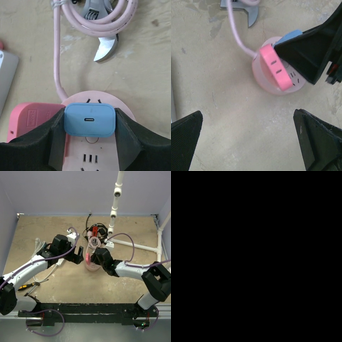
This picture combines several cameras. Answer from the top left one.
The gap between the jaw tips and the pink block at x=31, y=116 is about 5.3 cm.
